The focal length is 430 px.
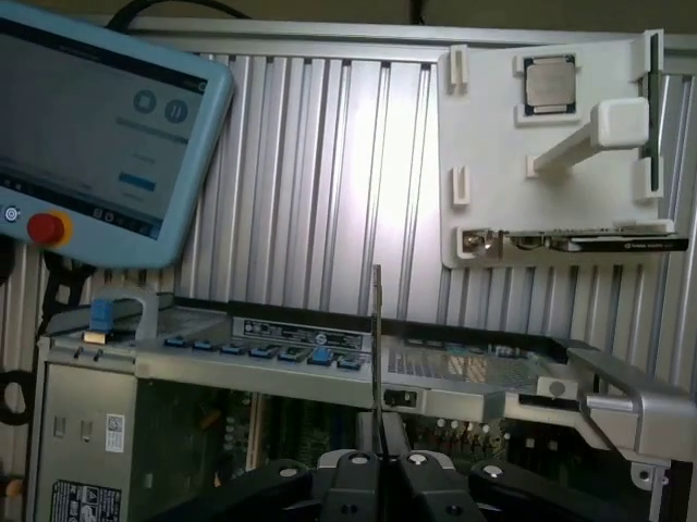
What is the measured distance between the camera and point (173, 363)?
27.5 cm

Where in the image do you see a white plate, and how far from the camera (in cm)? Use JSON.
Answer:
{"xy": [490, 163], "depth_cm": 40.8}

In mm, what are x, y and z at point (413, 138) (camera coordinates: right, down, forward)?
(65, -126, 424)

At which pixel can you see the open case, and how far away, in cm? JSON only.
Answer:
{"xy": [327, 337], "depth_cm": 42.0}

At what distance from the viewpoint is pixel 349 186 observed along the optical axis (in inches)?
16.98

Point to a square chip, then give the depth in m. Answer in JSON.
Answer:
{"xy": [550, 81], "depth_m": 0.389}

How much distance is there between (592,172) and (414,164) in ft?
0.55

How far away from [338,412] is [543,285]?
235mm

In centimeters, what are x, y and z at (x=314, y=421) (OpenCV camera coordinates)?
(-3.3, 15.4, 42.2)

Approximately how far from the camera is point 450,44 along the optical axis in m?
0.42

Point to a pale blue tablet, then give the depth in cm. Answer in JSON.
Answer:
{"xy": [99, 131], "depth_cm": 42.7}

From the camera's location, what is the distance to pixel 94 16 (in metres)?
0.46

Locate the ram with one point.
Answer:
(376, 337)

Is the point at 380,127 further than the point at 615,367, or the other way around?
the point at 380,127

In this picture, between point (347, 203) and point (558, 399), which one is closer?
point (558, 399)

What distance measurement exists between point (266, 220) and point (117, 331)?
7.14 inches

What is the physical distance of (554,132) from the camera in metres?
0.40

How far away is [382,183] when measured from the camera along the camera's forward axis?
0.43 m

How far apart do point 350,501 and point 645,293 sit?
1.393 ft

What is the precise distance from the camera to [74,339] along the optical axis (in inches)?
11.31

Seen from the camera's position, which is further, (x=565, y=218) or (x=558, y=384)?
(x=565, y=218)

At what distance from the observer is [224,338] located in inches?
16.00
